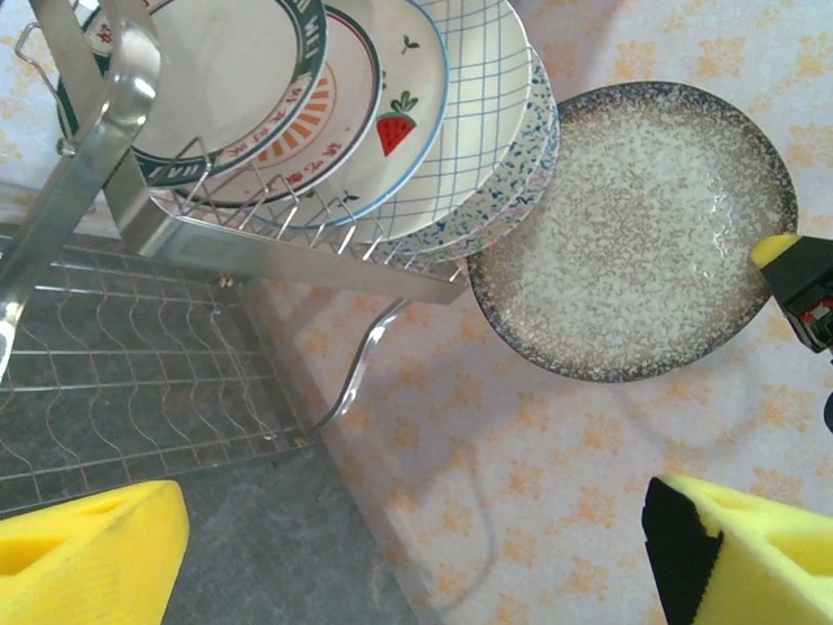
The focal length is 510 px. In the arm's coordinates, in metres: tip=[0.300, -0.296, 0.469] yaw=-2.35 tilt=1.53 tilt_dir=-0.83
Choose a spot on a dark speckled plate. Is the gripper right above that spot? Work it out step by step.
Dark speckled plate: pixel (626, 276)
Where the gripper would land: below the image
Error right in the image ≈ 0.218 m
Error up in the image ≈ 0.352 m
Image right, in the arm's axes = (cos(yaw), sin(yaw)) = (cos(-2.35), sin(-2.35)) = (-0.703, -0.711)
Image up, in the arm's axes = (-sin(yaw), cos(yaw)) = (0.711, -0.703)
Move = error right * image right + error up * image up = 0.218 * (-0.703, -0.711) + 0.352 * (0.711, -0.703) = (0.097, -0.402) m
New position = tip + move = (0.300, -0.296) + (0.097, -0.402) = (0.397, -0.698) m
Length of the move = sqrt(0.097^2 + (-0.402)^2) = 0.414 m
Lined up (within 0.02 m)? 0.414 >= 0.02, so no
